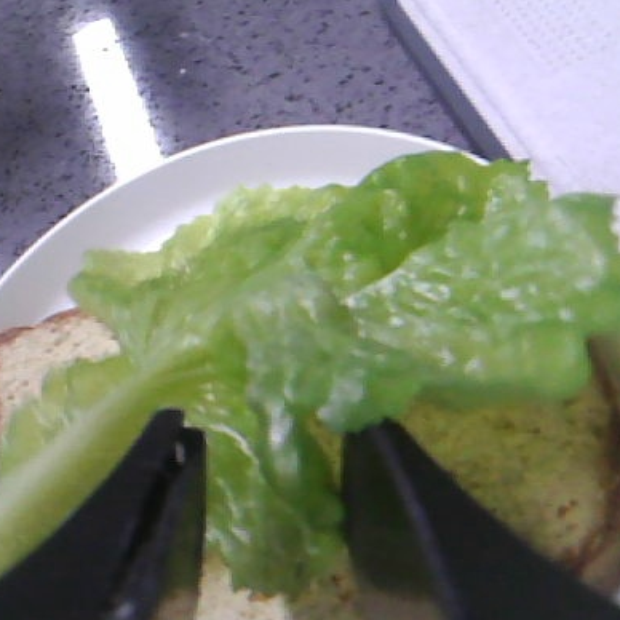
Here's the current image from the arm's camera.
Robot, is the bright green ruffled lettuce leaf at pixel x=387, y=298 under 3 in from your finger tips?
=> yes
